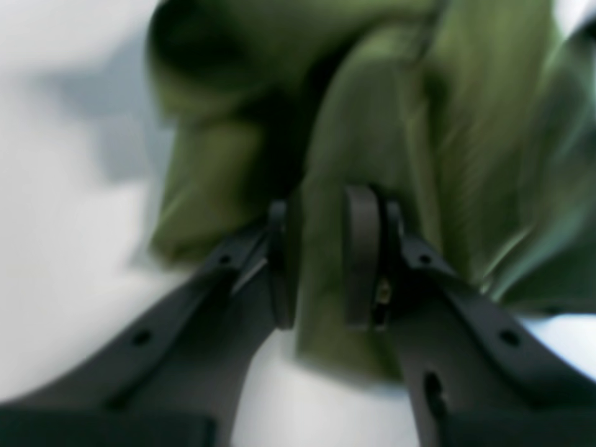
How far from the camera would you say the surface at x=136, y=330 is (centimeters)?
roughly 6.6 centimeters
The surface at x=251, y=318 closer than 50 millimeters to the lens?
nope
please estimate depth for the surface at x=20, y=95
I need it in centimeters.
roughly 14.9 centimeters
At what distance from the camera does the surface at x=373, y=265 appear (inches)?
roughly 3.4 inches
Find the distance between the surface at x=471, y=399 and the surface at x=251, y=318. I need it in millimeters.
roughly 52 millimeters
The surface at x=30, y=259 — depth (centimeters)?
roughly 12.8 centimeters
